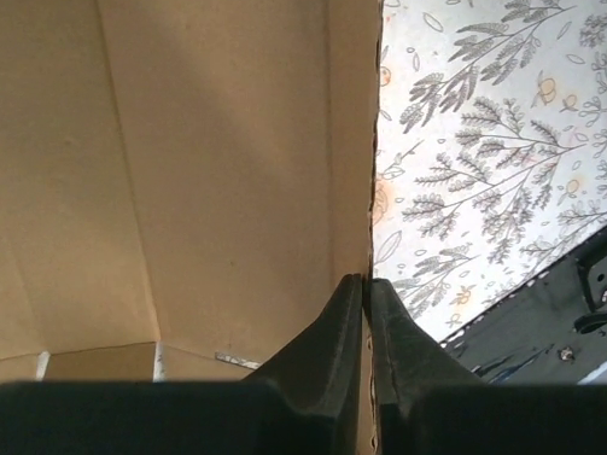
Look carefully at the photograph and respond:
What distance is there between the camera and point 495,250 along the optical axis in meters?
0.303

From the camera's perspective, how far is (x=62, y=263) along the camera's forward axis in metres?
0.231

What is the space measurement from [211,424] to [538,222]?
0.310m

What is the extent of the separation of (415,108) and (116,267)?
0.156 m

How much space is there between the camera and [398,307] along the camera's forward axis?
0.373ft

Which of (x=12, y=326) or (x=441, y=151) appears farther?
(x=441, y=151)

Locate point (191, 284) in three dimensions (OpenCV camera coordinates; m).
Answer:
(-0.048, 0.025, 0.238)

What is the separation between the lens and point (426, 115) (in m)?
0.254

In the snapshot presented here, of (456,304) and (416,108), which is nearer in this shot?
(416,108)

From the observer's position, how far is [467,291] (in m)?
0.310

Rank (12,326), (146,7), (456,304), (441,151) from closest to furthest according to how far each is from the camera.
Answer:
(146,7) → (12,326) → (441,151) → (456,304)

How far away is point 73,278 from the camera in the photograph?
235mm

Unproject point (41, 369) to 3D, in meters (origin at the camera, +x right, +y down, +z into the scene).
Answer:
(-0.113, 0.062, 0.245)

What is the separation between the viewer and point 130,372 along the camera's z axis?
0.813 ft

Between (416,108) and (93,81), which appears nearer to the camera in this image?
(93,81)

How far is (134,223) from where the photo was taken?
0.753ft

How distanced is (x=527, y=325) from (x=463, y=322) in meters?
0.054

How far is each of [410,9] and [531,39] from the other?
0.235ft

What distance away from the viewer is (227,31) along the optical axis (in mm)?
191

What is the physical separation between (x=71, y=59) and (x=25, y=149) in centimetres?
3.8

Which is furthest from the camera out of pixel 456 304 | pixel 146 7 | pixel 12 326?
pixel 456 304

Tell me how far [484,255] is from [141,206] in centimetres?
19.3

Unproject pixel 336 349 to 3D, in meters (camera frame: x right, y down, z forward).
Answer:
(0.006, 0.021, 0.090)
